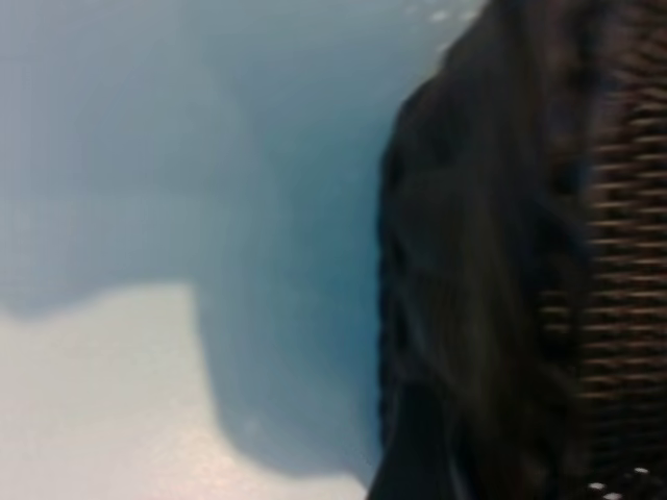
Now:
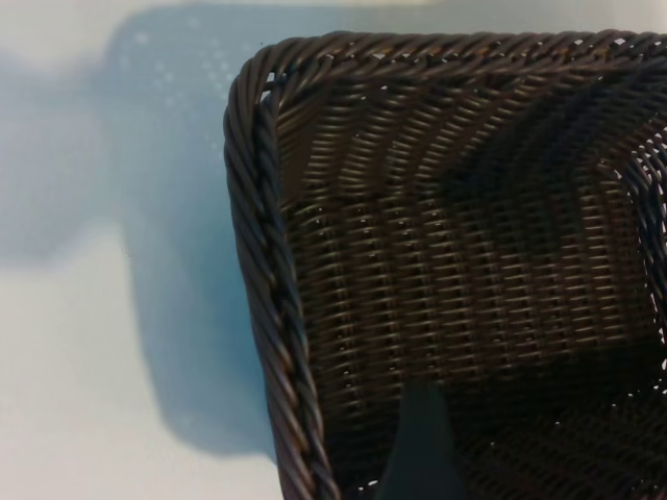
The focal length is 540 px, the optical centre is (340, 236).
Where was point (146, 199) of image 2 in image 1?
[232, 65]
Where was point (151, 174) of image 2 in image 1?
[247, 17]
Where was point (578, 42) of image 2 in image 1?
out of view
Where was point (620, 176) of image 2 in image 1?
out of view
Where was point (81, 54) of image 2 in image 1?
out of view
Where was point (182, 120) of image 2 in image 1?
out of view
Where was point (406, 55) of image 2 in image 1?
out of view
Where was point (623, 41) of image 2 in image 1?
out of view
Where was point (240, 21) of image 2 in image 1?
out of view
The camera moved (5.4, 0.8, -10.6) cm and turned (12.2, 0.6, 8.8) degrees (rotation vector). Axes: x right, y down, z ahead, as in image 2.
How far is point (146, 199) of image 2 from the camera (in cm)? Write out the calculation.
Match in image 1: (232, 65)
Lens distortion: small
Without the rotation = (232, 65) rotated by (-12.2, -0.6, -8.8) degrees = (215, 203)
Parallax in x = 215 - 146 = 69 px
Pixels from centre = 215 - 340 = -125 px
Depth = (focal length · move right - pixels from centre · move ahead) / parallax = (540 · 5.4 - (-125) · (-10.6)) / 69 = (2916 - 1325) / 69 = 1591 / 69 = 23.1 cm
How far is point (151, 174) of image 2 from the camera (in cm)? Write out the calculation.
Match in image 1: (247, 17)
Lens distortion: small
Without the rotation = (247, 17) rotated by (-12.2, -0.6, -8.8) degrees = (224, 157)
Parallax in x = 224 - 151 = 73 px
Pixels from centre = 224 - 340 = -116 px
Depth = (focal length · move right - pixels from centre · move ahead) / parallax = (540 · 5.4 - (-116) · (-10.6)) / 73 = (2916 - 1229.6) / 73 = 1686.4 / 73 = 23.1 cm
